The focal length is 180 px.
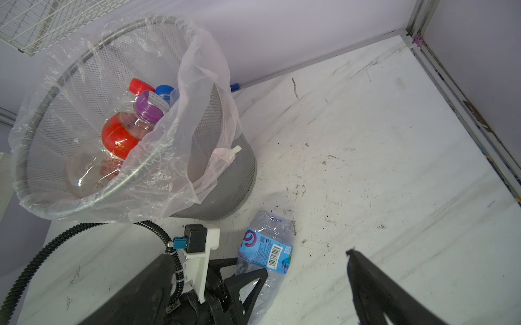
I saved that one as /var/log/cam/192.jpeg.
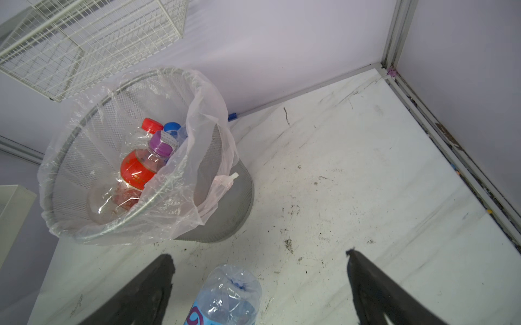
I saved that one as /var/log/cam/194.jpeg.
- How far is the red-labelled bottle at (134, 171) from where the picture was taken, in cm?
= 23.5
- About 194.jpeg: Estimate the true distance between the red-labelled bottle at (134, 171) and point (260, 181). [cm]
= 29.6
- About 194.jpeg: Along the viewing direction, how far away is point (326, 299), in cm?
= 32.7
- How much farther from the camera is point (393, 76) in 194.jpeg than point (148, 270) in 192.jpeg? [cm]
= 45.9
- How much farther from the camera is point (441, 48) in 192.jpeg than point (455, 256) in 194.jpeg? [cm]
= 13.2
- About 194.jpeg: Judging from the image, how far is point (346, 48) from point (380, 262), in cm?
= 49.8
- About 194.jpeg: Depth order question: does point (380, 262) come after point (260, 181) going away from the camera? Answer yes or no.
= no
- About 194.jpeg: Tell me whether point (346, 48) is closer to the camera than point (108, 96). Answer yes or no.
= no
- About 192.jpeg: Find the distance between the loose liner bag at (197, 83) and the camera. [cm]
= 15.9
